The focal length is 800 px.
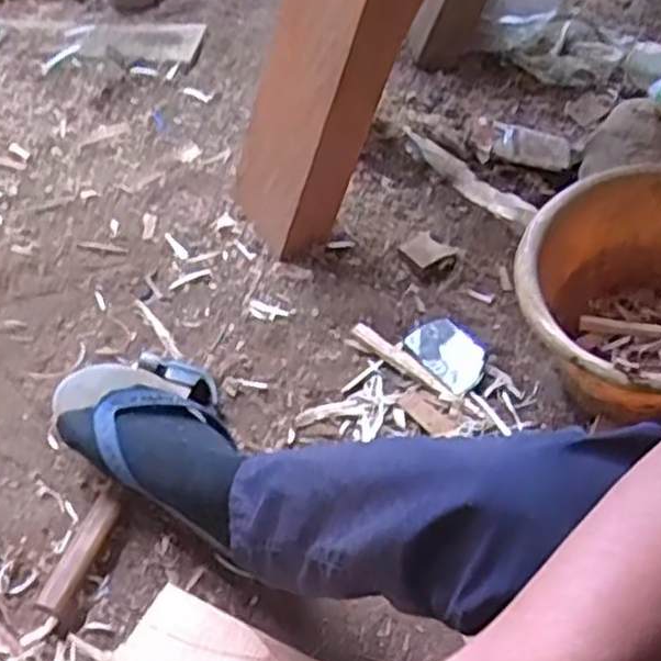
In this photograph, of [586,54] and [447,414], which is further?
[586,54]

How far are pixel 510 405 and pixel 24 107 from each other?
2.635 ft

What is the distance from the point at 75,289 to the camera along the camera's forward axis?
953mm

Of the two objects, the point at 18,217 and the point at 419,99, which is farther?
the point at 419,99

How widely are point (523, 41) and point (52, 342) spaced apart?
33.61 inches

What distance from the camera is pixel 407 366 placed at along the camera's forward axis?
849 mm

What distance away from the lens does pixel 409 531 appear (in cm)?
39.6

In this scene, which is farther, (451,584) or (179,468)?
(179,468)

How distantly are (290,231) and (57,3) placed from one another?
69.2cm

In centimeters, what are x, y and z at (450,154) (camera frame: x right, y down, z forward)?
(15.8, -22.5, 106.7)

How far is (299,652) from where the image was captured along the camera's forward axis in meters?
0.652

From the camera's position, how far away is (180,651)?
644 millimetres

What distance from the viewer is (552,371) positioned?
84.6 cm

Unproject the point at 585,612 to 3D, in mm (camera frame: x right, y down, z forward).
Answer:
(81, 89, 239)

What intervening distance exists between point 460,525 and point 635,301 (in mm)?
573

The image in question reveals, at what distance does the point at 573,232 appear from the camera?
81.1 cm

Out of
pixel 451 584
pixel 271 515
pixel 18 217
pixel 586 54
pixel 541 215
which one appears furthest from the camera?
pixel 586 54

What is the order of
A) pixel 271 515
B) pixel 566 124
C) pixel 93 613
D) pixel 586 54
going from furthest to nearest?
pixel 586 54 → pixel 566 124 → pixel 93 613 → pixel 271 515

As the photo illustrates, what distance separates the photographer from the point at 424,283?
3.064 ft

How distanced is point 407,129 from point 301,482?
68.9cm

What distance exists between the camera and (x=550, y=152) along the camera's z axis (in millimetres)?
1063

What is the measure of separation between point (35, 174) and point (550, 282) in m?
0.662

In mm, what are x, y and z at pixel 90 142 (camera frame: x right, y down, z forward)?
(-310, -241, 1137)
